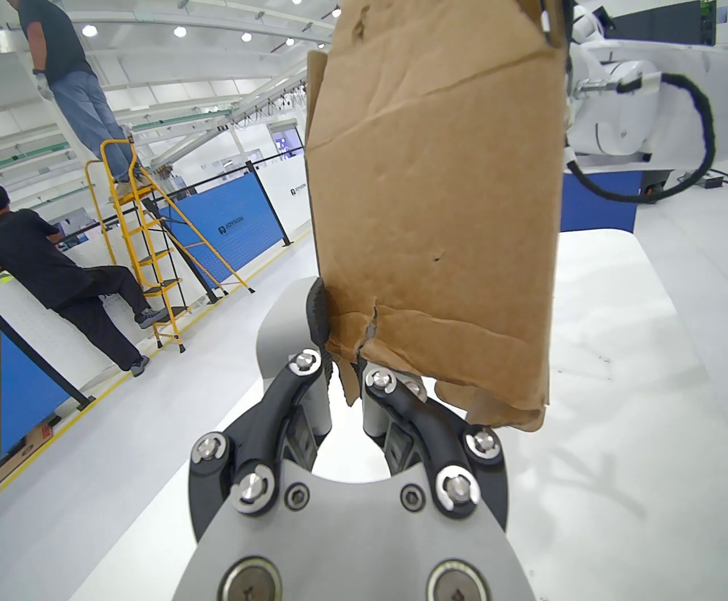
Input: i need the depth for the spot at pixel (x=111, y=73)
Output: 374.4 centimeters
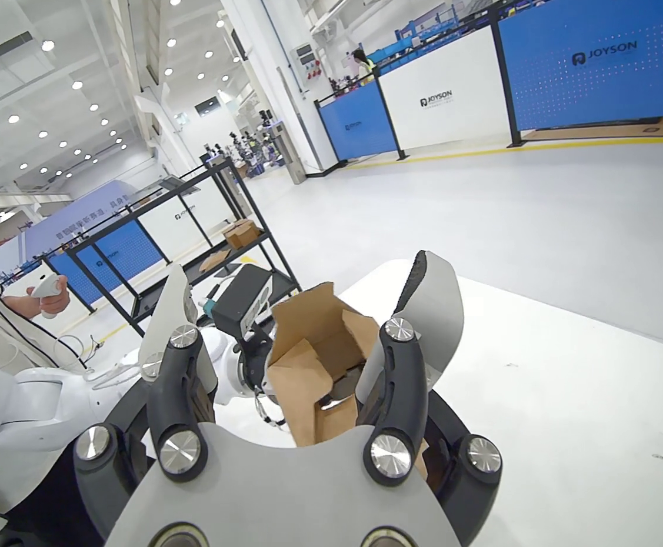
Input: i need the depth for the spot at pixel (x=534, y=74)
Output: 224.1 centimeters
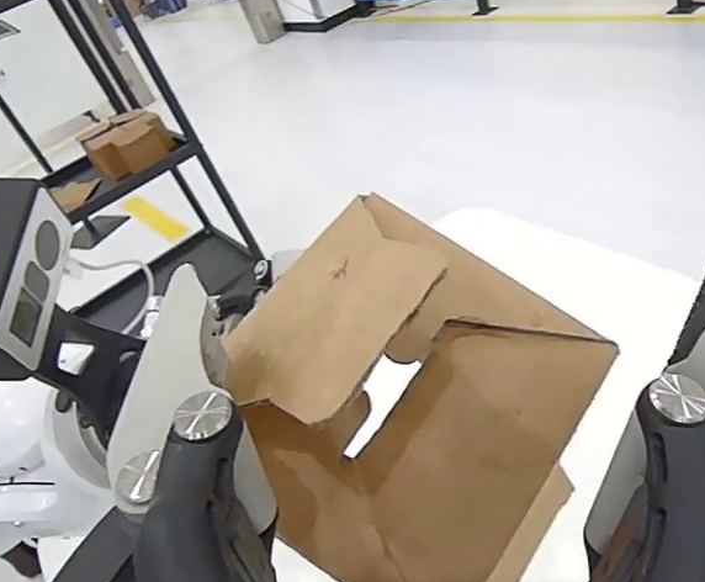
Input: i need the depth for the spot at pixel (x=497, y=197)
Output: 197.4 centimeters
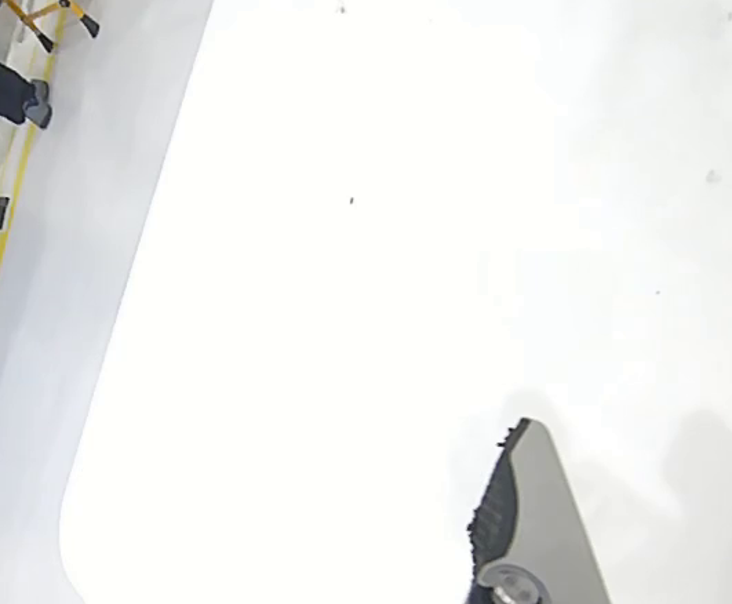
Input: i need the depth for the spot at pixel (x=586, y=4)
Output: 28.2 centimeters
